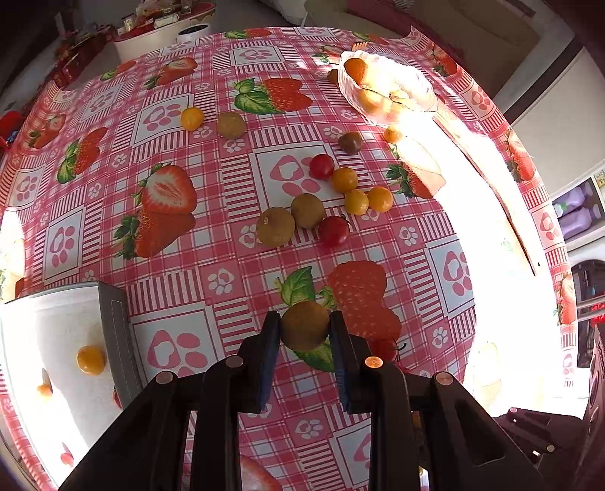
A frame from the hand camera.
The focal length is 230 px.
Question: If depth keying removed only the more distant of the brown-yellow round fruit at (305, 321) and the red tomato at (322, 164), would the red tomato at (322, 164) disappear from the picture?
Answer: yes

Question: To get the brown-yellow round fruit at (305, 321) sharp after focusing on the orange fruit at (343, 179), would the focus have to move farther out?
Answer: no

